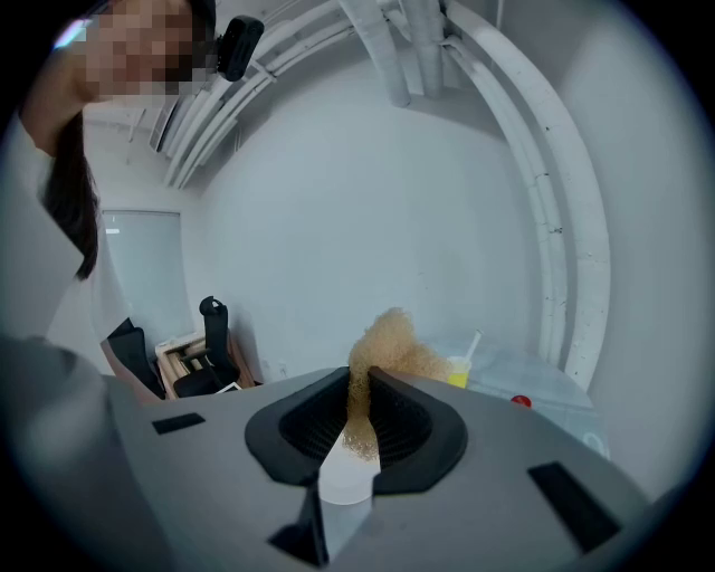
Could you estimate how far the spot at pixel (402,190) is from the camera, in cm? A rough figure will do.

77 cm.

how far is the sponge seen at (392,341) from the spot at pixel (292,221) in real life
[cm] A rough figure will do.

About 116 cm apart.

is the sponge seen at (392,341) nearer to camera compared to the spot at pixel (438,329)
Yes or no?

yes

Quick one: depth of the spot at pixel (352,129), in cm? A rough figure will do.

That's 81 cm.

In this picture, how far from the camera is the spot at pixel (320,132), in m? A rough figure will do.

I'd say 0.90 m.

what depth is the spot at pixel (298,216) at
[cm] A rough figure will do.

About 104 cm from the camera.

